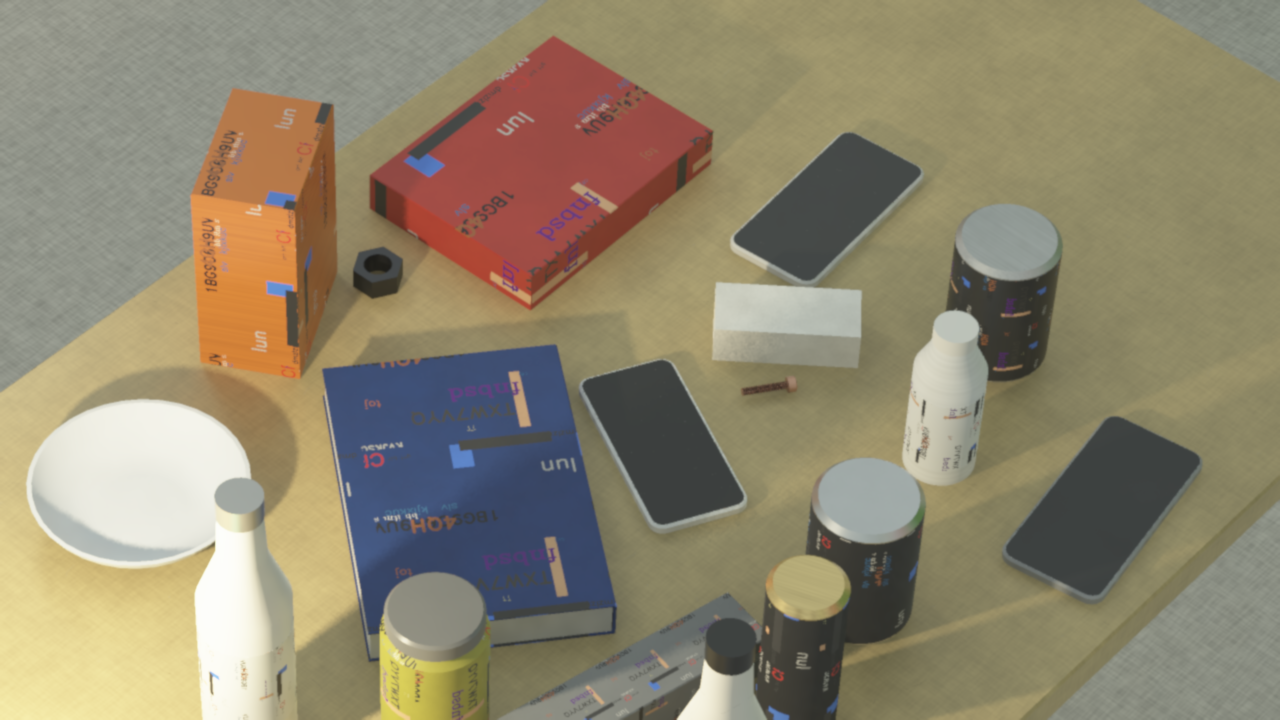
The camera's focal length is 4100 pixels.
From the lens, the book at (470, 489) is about 275 cm away.
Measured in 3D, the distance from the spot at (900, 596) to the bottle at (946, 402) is 15 cm.
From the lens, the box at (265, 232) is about 275 cm away.
